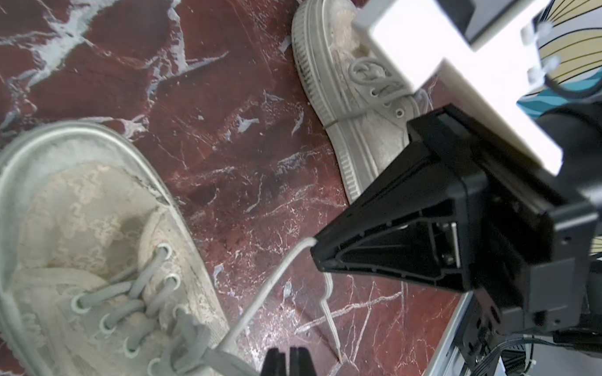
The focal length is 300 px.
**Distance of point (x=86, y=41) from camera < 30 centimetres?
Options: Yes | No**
Yes

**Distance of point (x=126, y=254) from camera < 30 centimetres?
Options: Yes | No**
Yes

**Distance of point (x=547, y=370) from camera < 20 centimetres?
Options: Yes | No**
No

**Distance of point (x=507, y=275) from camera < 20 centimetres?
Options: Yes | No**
Yes

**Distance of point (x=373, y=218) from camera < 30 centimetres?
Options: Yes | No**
Yes

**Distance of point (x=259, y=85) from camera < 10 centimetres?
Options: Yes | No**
No

